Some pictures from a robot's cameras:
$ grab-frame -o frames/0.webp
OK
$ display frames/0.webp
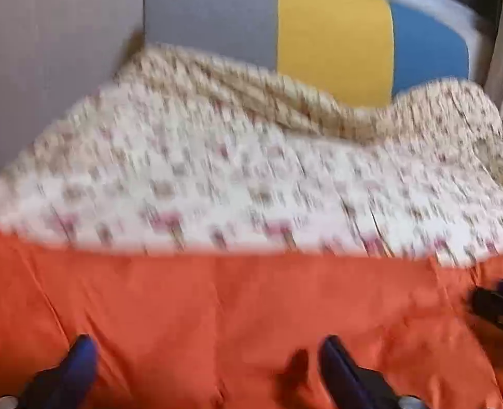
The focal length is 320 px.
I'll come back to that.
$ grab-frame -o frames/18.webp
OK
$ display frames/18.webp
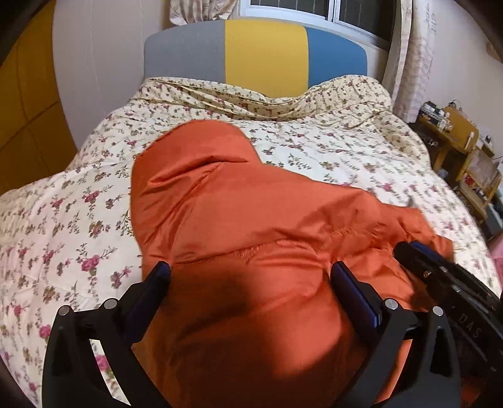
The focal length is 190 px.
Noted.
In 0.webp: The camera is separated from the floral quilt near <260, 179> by 37.6 centimeters.
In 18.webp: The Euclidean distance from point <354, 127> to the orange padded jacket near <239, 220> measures 89.6 centimeters.
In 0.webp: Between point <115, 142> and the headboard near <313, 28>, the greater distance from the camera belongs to the headboard near <313, 28>.
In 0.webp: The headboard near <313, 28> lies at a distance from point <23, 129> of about 122.6 centimeters.
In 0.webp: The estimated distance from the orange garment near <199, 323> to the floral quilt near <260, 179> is 22.5 centimeters.
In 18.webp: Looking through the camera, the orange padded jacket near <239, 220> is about 10.2 centimeters away.
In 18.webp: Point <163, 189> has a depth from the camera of 11.7 centimeters.
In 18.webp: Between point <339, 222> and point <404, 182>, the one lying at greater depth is point <404, 182>.
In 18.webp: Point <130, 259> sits 17.6 centimeters from the camera.
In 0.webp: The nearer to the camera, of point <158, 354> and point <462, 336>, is point <158, 354>.
